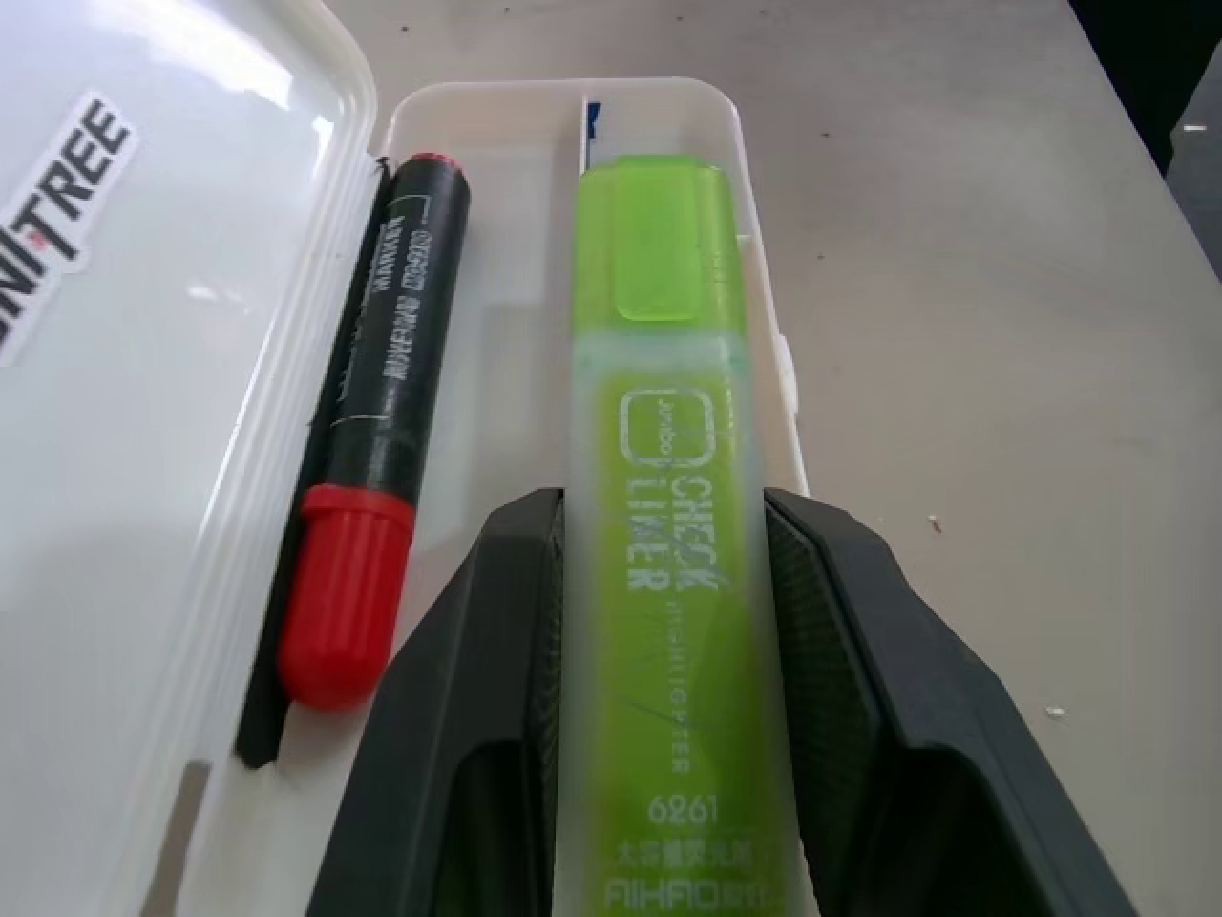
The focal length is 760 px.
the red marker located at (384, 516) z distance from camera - 124 millimetres.
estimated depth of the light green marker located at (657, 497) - 88 millimetres.
